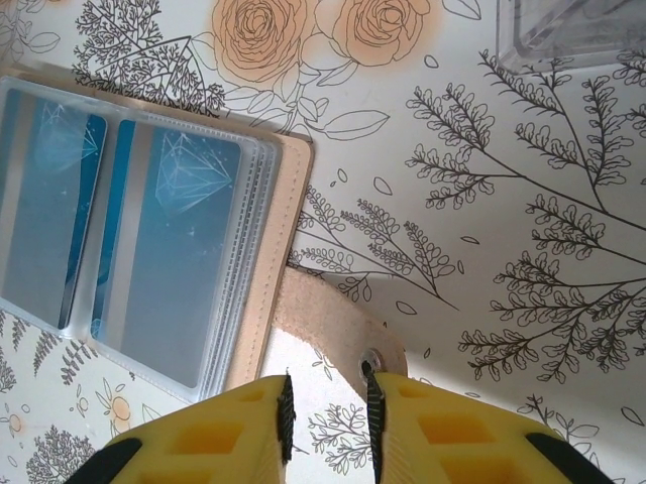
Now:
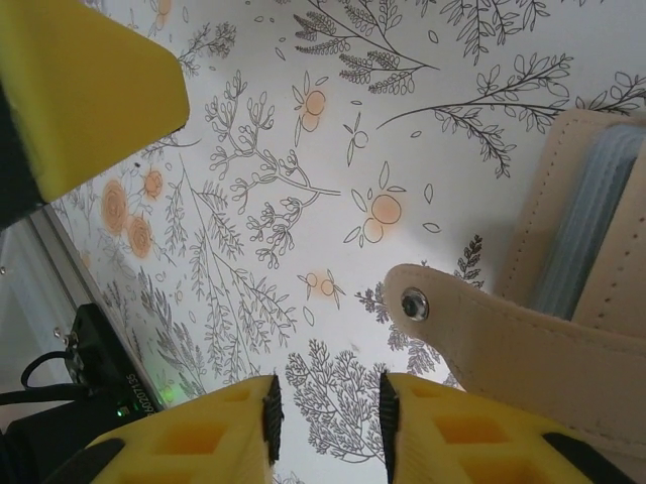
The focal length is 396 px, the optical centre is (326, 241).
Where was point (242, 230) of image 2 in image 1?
out of view
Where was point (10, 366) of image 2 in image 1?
out of view
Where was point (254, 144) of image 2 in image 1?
out of view
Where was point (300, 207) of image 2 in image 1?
out of view
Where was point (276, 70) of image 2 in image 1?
out of view
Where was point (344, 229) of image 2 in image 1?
out of view
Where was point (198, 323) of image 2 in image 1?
out of view
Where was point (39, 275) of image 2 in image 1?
out of view
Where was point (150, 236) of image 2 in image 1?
out of view
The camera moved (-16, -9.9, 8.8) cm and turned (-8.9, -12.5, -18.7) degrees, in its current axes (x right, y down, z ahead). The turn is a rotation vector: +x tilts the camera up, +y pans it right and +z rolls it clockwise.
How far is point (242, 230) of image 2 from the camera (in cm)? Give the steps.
In image 1: out of view, so can't triangulate
Estimated depth ≈ 20.3 cm
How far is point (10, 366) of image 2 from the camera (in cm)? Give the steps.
In image 1: out of view, so can't triangulate
Estimated depth ≈ 45.6 cm
